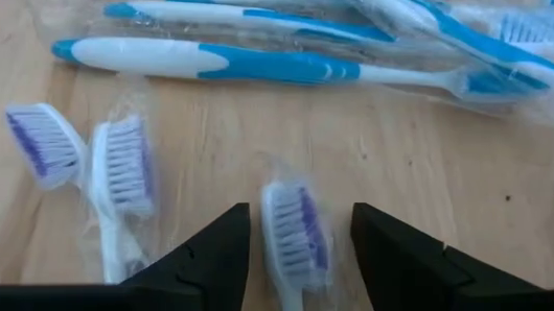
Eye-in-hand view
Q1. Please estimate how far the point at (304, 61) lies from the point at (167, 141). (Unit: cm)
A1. Roughly 5.8 cm.

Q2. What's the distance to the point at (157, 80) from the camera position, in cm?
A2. It's about 13.0 cm away.

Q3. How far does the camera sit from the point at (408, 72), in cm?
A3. The camera is 12.9 cm from the point at (408, 72).

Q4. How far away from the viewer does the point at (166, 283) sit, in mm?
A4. Maybe 57 mm.

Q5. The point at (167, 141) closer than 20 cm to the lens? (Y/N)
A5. Y

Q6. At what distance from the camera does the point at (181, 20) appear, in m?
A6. Maybe 0.133 m.

